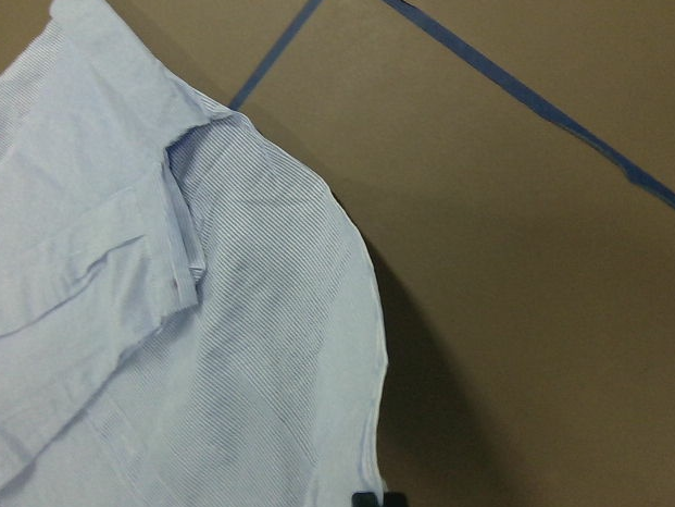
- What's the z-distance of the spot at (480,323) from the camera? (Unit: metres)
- ~0.320 metres.
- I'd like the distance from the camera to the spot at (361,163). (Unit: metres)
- ~0.361 metres.
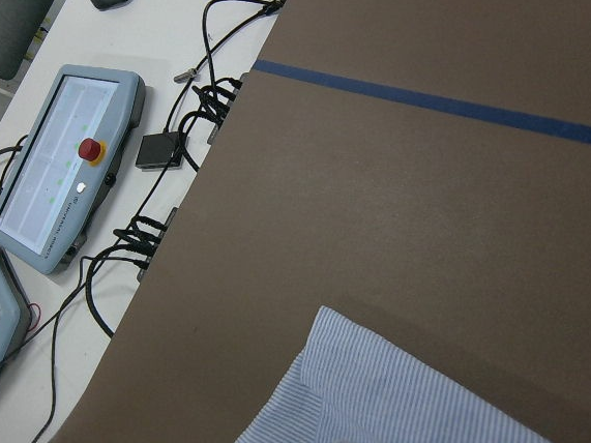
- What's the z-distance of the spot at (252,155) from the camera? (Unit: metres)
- ~0.385 metres.
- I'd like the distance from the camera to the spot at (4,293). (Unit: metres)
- ~0.647 metres.
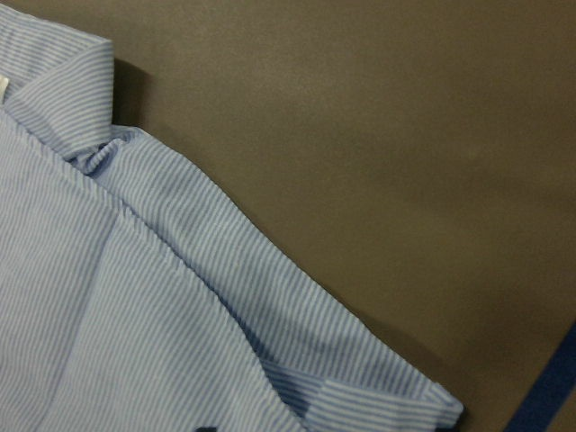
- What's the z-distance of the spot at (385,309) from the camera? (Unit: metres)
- ~0.161 metres.
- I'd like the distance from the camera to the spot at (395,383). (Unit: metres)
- ~0.155 metres.
